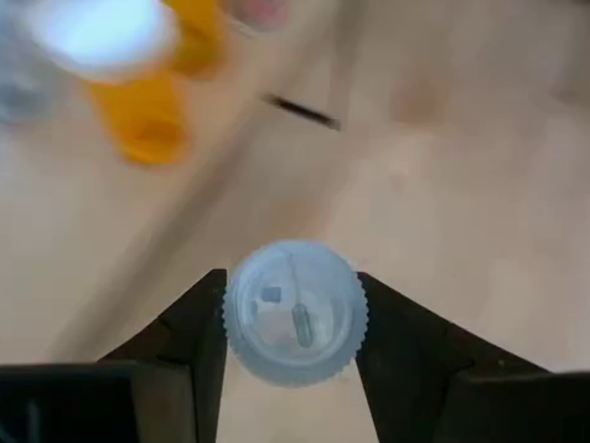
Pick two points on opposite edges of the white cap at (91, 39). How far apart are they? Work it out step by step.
True size ≈ 5.2 cm
Edges: (36, 39), (175, 39)
Size in pixels = 175 − 36 = 139 px
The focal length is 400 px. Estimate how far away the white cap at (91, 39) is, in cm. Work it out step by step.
Distance = focal length × true size / size in pixels = 400 × 5.2 / 139 = 15.0 cm
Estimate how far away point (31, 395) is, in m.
0.035
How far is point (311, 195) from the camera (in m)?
0.372
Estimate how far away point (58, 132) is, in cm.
21.3
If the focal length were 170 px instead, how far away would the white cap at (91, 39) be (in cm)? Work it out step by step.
Distance = focal length × true size / size in pixels = 170 × 5.2 / 139 = 6.4 cm
